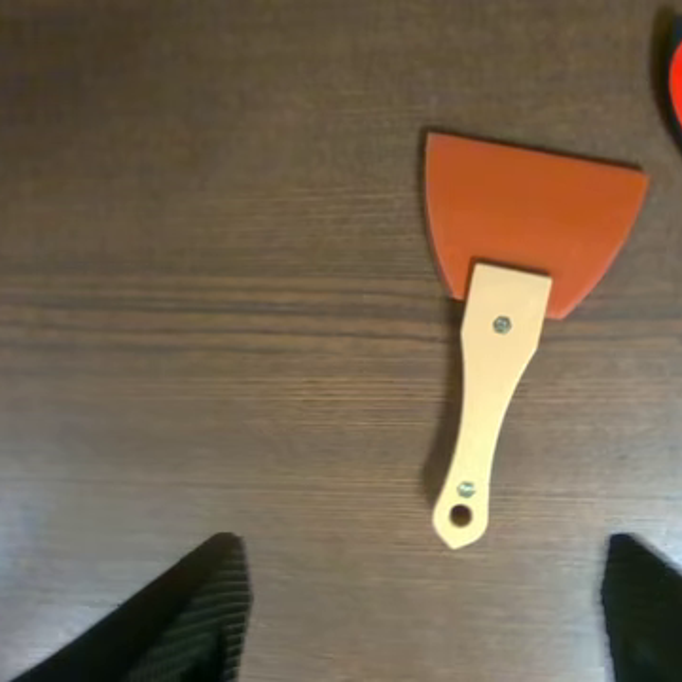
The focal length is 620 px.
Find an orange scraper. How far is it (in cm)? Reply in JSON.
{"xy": [529, 209], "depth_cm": 27.1}
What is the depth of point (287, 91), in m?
0.286
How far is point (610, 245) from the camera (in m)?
0.269
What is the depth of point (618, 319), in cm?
27.8
